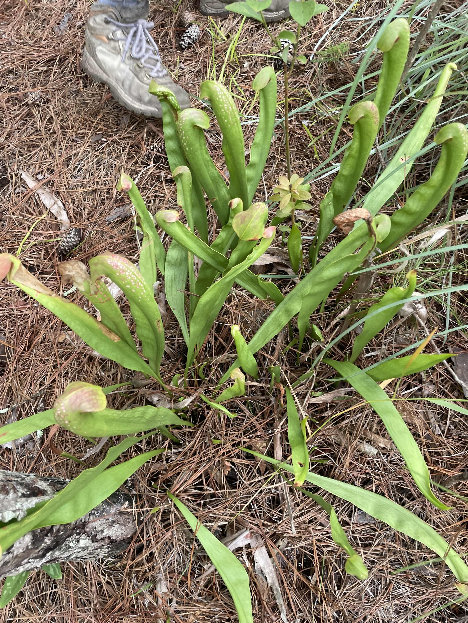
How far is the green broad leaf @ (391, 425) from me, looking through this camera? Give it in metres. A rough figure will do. Roughly 0.58 metres
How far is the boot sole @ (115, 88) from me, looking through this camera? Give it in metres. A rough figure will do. Roughly 0.97 metres
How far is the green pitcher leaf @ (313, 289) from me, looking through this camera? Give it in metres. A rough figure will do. Roughly 0.61 metres
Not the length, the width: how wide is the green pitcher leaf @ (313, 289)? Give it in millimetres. Roughly 40 millimetres
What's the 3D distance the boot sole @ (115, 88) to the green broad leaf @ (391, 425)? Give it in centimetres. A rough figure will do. Roughly 86 centimetres
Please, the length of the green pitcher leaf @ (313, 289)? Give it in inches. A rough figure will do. Roughly 12 inches
